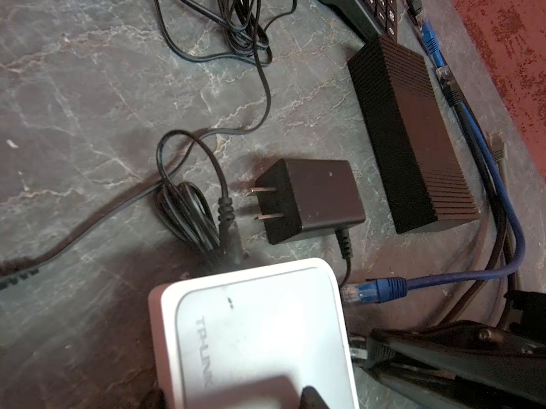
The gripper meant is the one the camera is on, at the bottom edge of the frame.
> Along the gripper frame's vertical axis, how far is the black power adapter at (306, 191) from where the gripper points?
up: 4.8 cm
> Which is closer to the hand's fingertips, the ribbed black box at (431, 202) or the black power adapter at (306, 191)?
the black power adapter
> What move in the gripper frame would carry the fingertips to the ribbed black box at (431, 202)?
right: 13.4 cm, then up: 2.8 cm, then forward: 11.5 cm
